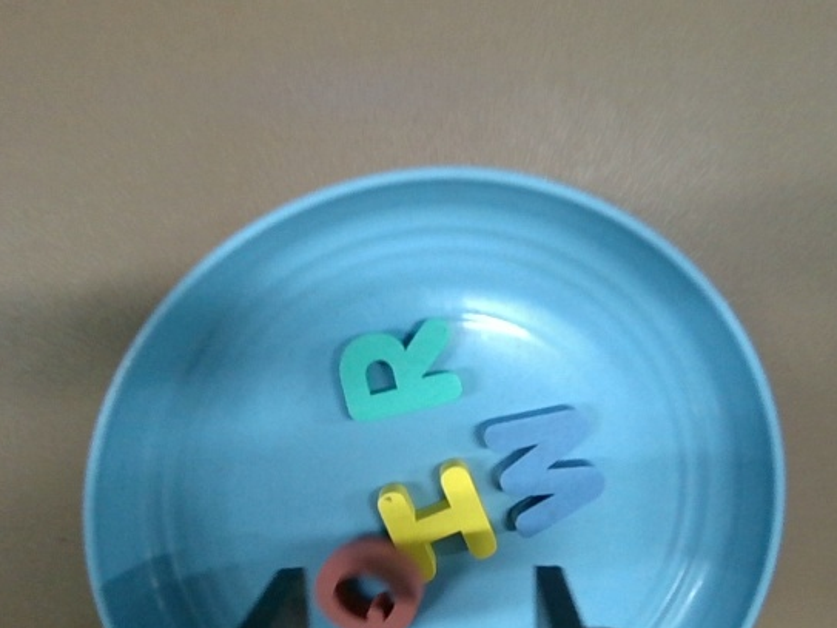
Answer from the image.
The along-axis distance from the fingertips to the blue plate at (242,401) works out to 1.5 centimeters.
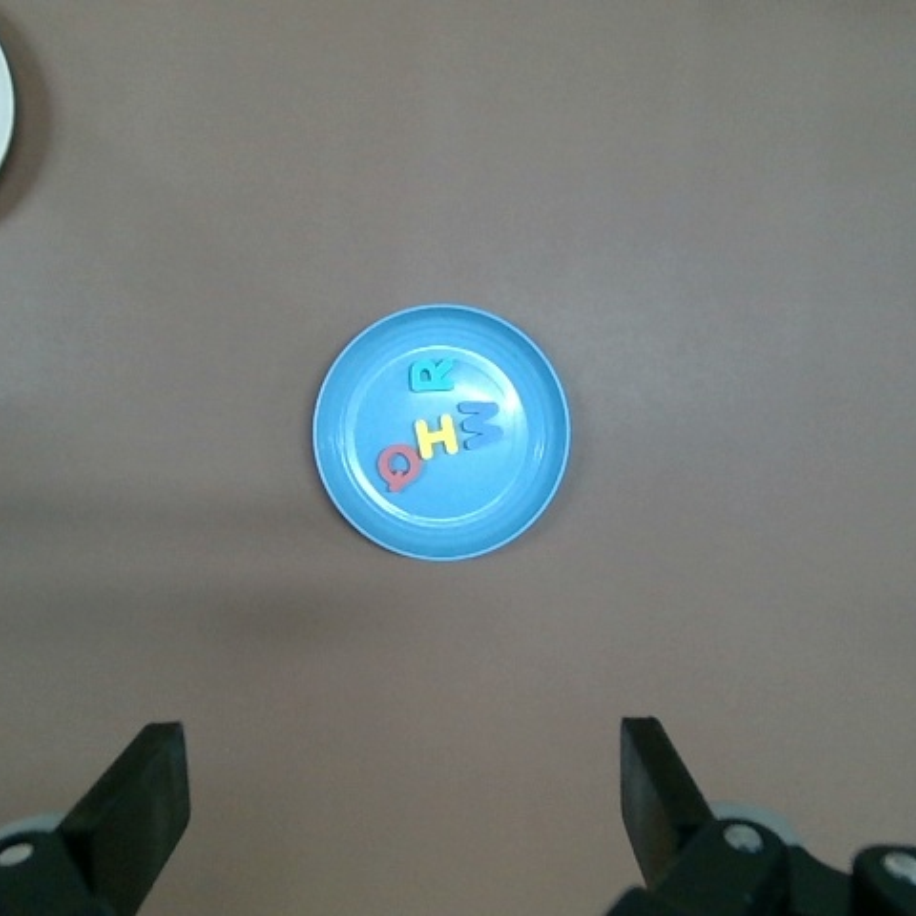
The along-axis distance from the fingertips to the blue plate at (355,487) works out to 42.1 centimeters.
